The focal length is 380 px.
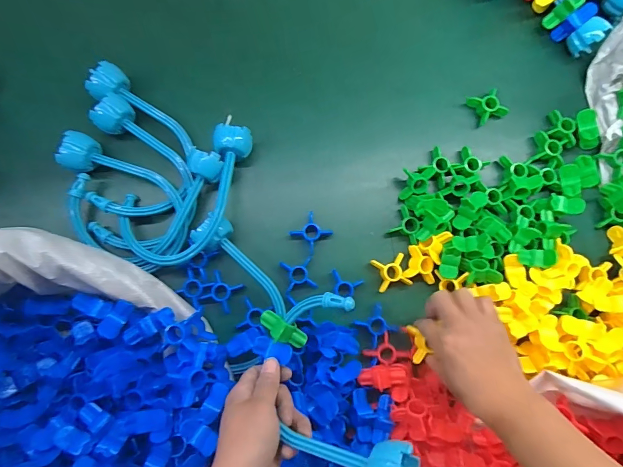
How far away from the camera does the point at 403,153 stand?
0.521 m

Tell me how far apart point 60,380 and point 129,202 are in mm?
212

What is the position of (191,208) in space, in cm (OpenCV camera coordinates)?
(-14.9, -3.2, 47.2)

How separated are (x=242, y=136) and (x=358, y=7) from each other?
251mm

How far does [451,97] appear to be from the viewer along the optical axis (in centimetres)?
53.0

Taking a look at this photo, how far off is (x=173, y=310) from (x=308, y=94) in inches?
12.97

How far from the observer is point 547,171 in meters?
0.496

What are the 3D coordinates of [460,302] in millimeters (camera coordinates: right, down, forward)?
(157, 72, 399)

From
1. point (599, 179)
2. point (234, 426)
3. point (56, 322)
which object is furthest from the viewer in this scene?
point (599, 179)

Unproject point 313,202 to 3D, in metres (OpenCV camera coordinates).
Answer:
(0.003, -0.042, 0.518)

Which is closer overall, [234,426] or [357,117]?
[234,426]

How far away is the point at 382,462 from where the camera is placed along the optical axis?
0.924 feet

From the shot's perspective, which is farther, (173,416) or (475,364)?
(173,416)

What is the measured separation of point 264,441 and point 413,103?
1.487ft

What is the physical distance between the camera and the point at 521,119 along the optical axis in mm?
525

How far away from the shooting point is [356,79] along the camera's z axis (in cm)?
52.6

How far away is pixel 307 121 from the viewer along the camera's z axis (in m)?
0.518

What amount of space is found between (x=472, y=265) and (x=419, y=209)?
0.093 metres

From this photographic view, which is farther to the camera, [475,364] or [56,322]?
[56,322]

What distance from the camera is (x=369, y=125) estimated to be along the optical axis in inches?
20.66

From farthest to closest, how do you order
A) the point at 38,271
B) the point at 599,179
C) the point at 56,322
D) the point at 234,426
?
the point at 599,179
the point at 56,322
the point at 38,271
the point at 234,426

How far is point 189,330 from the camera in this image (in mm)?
413

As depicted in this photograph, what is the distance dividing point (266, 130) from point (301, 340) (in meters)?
0.281
